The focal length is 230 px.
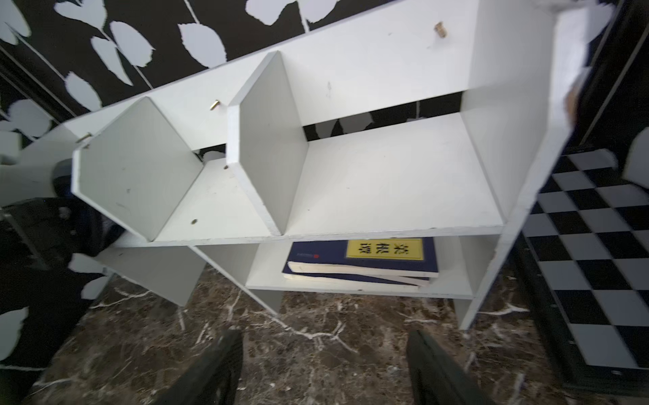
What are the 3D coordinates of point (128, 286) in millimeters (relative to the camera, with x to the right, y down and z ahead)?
(-528, 198, 621)

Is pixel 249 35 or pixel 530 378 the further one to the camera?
pixel 249 35

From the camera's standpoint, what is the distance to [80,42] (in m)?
0.489

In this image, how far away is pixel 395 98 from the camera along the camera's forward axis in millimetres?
246

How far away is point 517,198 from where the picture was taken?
14.6cm

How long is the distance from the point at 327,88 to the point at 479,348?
38.6cm

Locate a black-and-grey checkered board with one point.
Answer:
[597,245]

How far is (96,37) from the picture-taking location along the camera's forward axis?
18.76 inches

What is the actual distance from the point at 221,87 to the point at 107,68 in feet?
1.573

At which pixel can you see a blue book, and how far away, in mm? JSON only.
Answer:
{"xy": [362, 259], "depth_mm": 288}

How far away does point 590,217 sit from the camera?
1.125ft

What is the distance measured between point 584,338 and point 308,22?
0.585 m

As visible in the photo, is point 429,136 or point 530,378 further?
point 530,378

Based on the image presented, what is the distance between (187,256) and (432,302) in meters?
0.537

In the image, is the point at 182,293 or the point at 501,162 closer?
the point at 501,162

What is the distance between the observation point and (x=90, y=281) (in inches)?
25.90

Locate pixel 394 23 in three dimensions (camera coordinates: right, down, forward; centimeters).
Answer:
(6.6, -15.4, 20.2)

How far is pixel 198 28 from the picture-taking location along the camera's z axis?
1.442ft

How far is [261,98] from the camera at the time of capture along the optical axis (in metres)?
0.195
